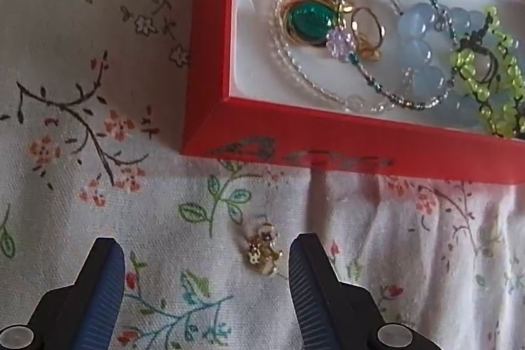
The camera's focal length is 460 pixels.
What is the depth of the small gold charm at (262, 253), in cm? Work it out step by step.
Real span ~ 1.5 cm
Edge pixels: (254, 268), (275, 233)
Apparent span = sqrt((275 - 254)**2 + (268 - 233)**2) = 41 px
Depth = focal length * real span / apparent span = 460 * 1.5 / 41 = 16.8 cm
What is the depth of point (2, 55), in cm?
15.2
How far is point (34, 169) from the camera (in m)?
0.14
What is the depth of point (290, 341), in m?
0.15
